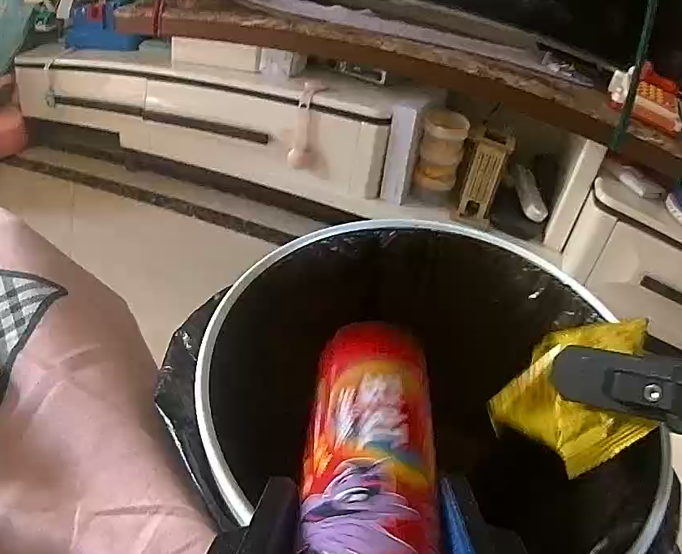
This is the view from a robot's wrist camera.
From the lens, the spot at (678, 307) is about 0.837 m away.
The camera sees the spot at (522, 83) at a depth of 0.817 m.
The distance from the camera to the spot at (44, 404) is 0.175 m.
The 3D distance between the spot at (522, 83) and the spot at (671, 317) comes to 0.545 m.
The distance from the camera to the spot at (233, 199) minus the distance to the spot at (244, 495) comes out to 1.040 m.
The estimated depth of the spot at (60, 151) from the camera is 1.334 m.
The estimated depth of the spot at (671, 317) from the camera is 0.855 m.
